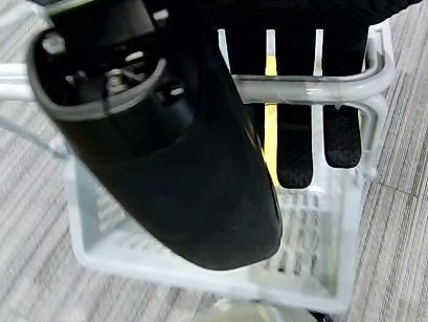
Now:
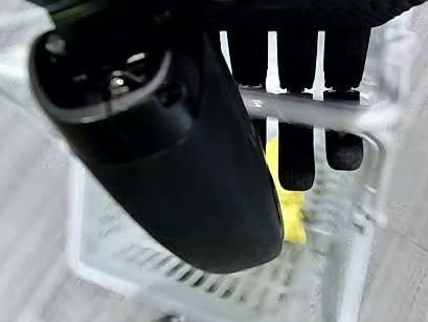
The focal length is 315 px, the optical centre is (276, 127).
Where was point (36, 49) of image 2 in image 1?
on the gripper
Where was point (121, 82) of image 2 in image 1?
on the gripper
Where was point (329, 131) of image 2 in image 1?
on the gripper
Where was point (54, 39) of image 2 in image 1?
on the gripper
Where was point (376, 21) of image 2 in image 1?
on the gripper
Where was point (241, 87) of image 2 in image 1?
on the gripper
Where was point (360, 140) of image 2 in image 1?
on the gripper
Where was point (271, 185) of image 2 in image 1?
on the gripper
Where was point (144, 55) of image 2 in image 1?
on the gripper
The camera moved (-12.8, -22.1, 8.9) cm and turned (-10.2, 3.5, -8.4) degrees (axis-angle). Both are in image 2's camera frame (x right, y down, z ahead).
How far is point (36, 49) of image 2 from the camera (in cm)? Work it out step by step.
Same point in image 1: it moves with the camera, so can't triangulate
Estimated depth ≈ 5.5 cm
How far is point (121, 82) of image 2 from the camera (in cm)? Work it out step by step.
Same point in image 1: it moves with the camera, so can't triangulate
Estimated depth ≈ 5.3 cm
